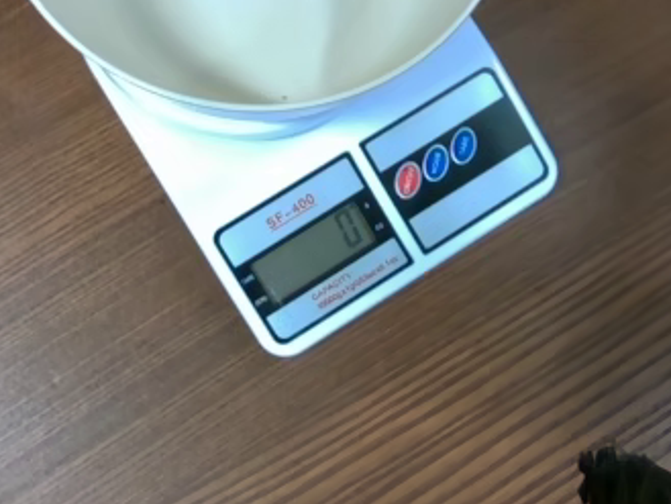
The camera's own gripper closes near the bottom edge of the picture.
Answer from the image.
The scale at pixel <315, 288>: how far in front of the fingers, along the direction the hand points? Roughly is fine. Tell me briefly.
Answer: 0.17 m more.
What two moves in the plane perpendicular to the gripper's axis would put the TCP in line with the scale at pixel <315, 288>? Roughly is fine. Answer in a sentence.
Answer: You'd move 0.01 m right and 0.07 m down.
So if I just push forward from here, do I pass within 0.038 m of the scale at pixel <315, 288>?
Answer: no
